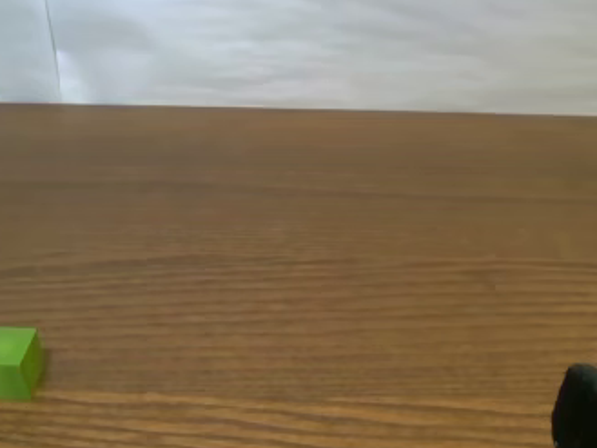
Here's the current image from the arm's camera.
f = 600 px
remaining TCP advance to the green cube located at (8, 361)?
15.5 cm.

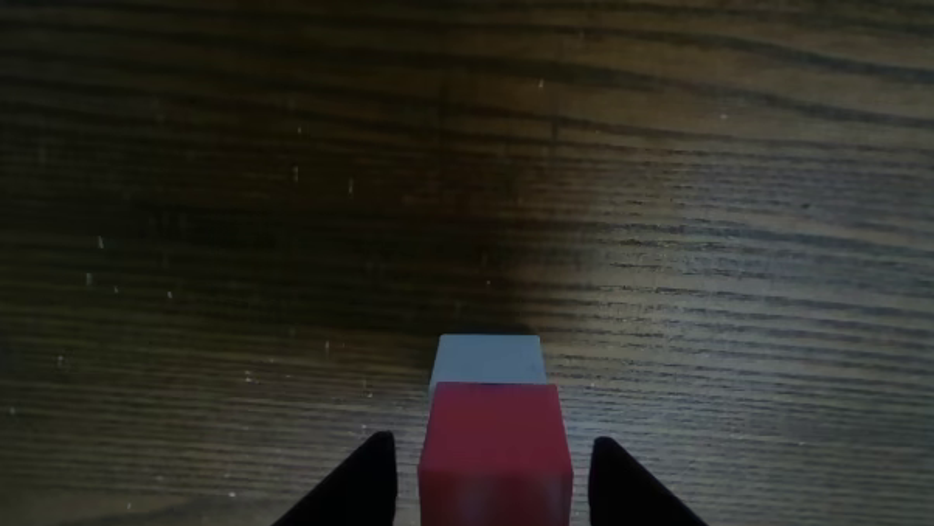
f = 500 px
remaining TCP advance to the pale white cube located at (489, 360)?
2.7 cm.

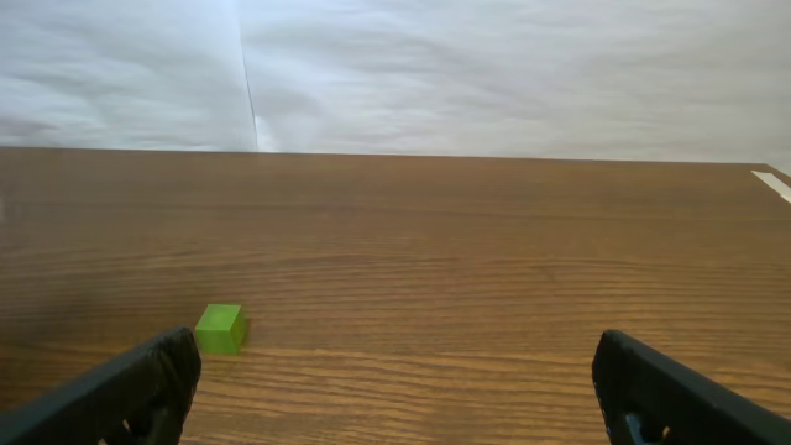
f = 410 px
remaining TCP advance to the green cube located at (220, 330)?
15.3 cm.

